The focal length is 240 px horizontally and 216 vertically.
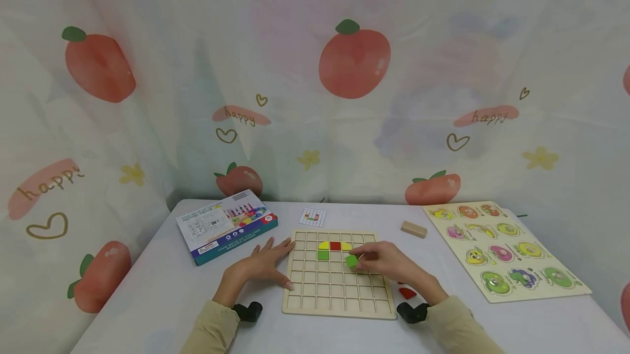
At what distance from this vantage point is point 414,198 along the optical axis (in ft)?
2.40

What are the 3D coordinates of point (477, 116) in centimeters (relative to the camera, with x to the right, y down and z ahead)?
(40.4, -15.7, 55.2)

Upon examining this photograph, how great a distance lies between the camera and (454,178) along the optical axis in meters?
0.68

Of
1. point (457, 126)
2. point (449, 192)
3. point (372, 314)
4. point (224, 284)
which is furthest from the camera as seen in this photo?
point (449, 192)

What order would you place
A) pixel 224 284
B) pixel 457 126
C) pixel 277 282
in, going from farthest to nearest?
pixel 457 126
pixel 277 282
pixel 224 284

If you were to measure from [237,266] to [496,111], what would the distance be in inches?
26.68

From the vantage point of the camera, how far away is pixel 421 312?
1.353ft

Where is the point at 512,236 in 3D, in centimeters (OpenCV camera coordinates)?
(53.5, 16.8, 60.8)

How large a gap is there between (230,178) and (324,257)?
37.3cm

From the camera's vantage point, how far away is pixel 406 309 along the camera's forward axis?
435mm

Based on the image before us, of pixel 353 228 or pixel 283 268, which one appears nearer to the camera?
pixel 283 268

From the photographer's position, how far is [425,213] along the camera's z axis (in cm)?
68.2

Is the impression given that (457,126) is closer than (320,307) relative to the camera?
No

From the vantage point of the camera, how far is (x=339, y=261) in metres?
0.56

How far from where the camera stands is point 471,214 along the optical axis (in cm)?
67.4

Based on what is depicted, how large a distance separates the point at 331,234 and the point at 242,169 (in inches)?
13.17

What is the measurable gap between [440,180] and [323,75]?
1.531 feet

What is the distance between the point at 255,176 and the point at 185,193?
22.9 cm

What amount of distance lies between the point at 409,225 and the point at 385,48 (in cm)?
47.9

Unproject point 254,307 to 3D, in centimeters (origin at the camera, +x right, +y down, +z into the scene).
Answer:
(-9.3, 27.5, 45.2)

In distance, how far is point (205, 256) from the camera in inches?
21.98

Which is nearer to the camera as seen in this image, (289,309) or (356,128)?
(289,309)

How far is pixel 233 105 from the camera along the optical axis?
0.57 metres
